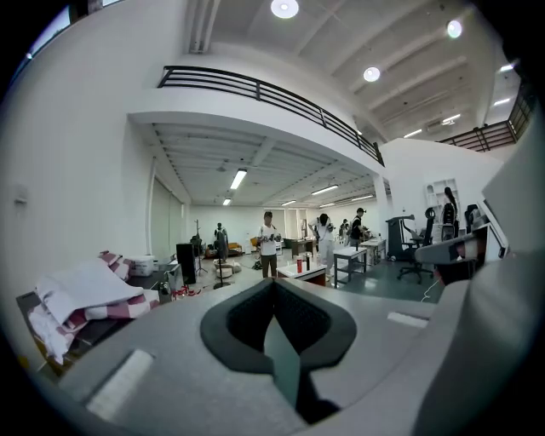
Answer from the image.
viewer distance to the surface at 338,255: 2.3 m
distance from camera to the surface at 279,122: 1.5 m
the surface at 257,275 depth estimate: 3.5 m
camera depth of the surface at 322,170: 3.3 m
lens-to-surface at 229,145 distance: 2.1 m
